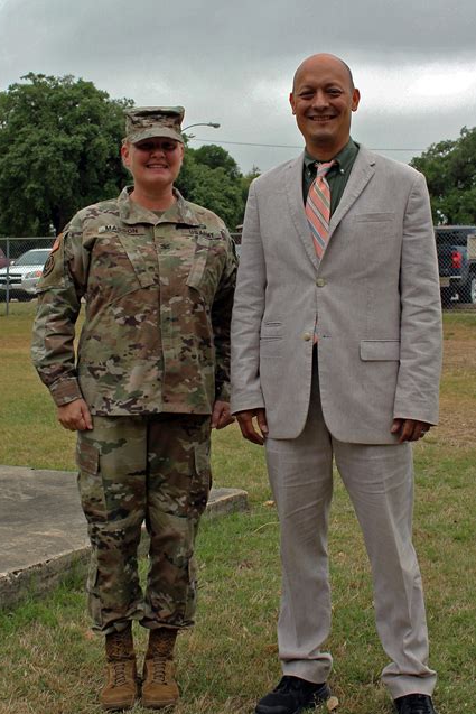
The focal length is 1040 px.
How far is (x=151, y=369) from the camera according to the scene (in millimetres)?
3549

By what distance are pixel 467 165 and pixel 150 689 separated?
1355 inches

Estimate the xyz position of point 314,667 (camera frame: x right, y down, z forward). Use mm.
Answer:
(268, 1093, 3668)

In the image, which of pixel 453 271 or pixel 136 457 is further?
pixel 453 271

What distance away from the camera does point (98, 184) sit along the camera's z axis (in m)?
42.1

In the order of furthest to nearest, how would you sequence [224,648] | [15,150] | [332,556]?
[15,150]
[332,556]
[224,648]

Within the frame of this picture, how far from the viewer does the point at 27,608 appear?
448cm

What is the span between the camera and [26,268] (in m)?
23.7

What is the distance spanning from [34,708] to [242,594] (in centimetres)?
141

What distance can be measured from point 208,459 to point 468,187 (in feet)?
111

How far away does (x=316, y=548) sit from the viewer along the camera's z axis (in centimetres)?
365

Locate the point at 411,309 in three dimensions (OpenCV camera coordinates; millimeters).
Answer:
(559, -151, 3356)

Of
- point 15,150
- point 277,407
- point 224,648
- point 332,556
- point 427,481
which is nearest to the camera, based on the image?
point 277,407

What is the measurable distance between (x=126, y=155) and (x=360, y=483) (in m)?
1.40

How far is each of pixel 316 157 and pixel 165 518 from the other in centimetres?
135

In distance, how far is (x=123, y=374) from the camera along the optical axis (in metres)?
3.54

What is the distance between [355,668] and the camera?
396 centimetres

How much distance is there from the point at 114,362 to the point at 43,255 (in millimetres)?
21326

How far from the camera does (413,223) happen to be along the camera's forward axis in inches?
132

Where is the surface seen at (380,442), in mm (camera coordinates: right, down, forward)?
(460, 275, 3372)

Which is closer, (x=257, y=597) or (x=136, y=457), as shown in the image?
(x=136, y=457)

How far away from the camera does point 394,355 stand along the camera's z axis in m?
3.39
